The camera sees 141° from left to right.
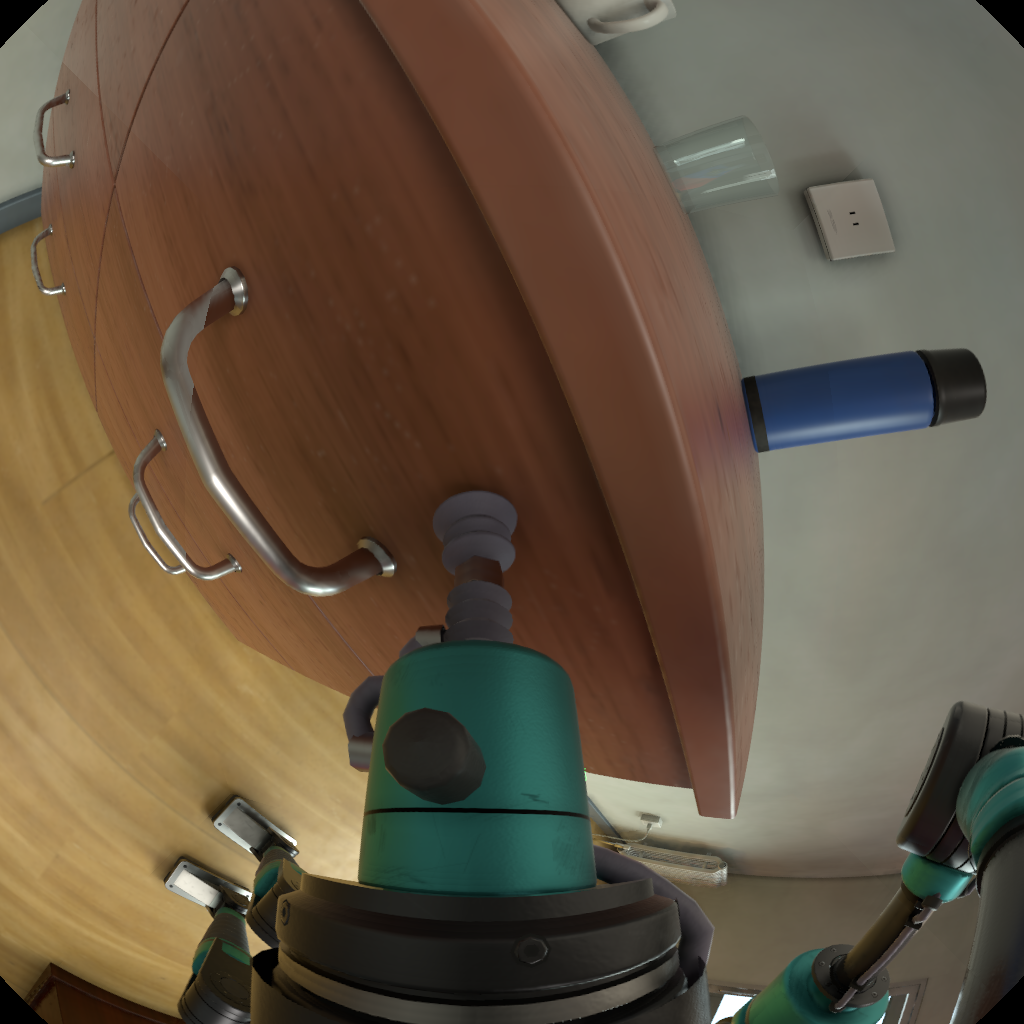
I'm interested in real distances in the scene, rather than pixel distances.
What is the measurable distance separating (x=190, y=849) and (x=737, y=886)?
2.869 meters

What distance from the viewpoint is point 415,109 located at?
6.3 cm

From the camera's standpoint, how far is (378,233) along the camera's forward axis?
8.7 cm

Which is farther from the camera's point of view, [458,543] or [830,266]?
[830,266]

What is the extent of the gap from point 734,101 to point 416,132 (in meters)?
0.500

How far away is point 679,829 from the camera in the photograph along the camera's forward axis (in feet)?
4.650

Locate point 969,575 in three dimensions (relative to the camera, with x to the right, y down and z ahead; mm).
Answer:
(751, 104, 378)

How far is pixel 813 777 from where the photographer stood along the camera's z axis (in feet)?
2.678

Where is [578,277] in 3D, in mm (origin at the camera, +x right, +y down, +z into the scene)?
(12, -41, 65)

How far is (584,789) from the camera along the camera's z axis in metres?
0.059

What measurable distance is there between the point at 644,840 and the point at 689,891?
728 millimetres

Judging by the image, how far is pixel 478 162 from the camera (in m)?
0.058

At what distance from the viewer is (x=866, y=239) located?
260 mm

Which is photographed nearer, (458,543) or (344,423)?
(458,543)

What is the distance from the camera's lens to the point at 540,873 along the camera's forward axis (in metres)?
0.041

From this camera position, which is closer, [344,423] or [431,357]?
[431,357]

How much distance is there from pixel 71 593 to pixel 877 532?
1.297 meters

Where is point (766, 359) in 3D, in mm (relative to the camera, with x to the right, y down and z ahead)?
(316, -189, 426)

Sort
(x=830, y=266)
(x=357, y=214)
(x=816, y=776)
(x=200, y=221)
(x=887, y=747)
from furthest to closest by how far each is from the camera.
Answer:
(x=816, y=776) → (x=887, y=747) → (x=830, y=266) → (x=200, y=221) → (x=357, y=214)

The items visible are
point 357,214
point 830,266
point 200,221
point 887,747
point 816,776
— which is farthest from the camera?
point 816,776

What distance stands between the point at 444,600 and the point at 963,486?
694 millimetres

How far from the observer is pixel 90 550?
45.2cm
